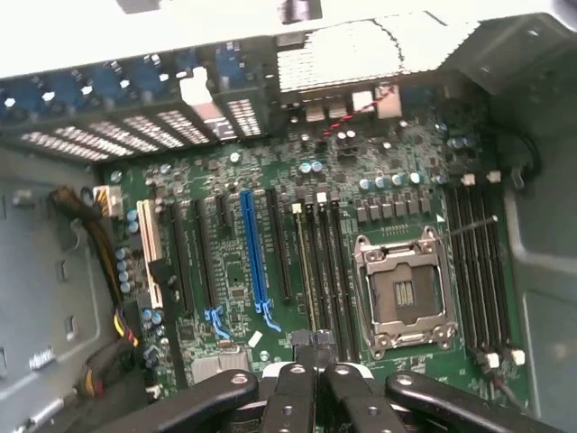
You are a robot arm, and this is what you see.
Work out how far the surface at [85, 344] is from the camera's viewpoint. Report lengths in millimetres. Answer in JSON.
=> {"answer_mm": 251}
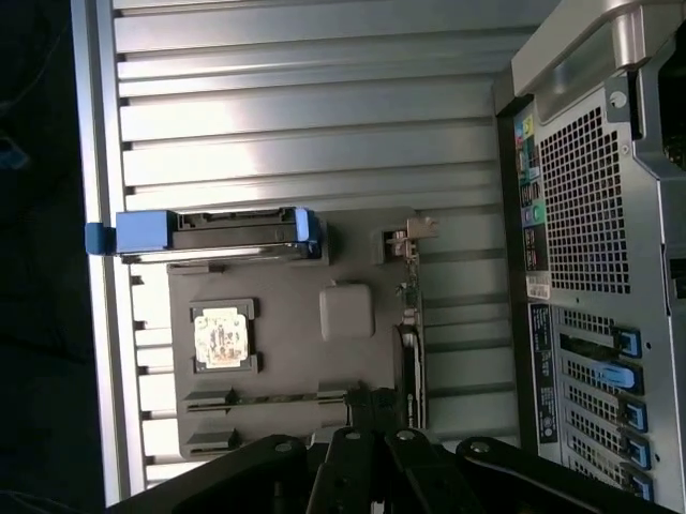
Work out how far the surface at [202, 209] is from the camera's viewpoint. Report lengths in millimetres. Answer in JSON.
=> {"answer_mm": 373}
